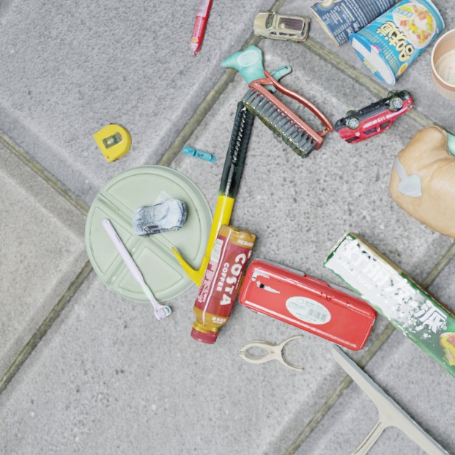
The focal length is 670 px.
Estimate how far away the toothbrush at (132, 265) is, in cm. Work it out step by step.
Edge pixels: (107, 218), (165, 317)
Physical size across the line of sight ≈ 18.3 cm
Size in the image = √((165 - 107)² + (317 - 218)²) = 115 px
Depth = focal length · physical size / size in the image = 670 · 18.3 / 115 = 106.6 cm
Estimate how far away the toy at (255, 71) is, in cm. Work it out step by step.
Edge pixels: (223, 60), (274, 90)
Physical size across the line of sight ≈ 9.4 cm
Size in the image = √((274 - 223)² + (90 - 60)²) = 59 px
Depth = focal length · physical size / size in the image = 670 · 9.4 / 59 = 106.7 cm
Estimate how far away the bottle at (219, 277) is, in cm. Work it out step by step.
Edge pixels: (238, 228), (202, 341)
Physical size across the line of sight ≈ 17.7 cm
Size in the image = √((238 - 202)² + (341 - 228)²) = 119 px
Depth = focal length · physical size / size in the image = 670 · 17.7 / 119 = 99.7 cm
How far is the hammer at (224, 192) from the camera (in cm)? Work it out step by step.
Edge pixels: (255, 117), (186, 273)
Physical size across the line of sight ≈ 26.7 cm
Size in the image = √((255 - 186)² + (273 - 117)²) = 171 px
Depth = focal length · physical size / size in the image = 670 · 26.7 / 171 = 104.6 cm
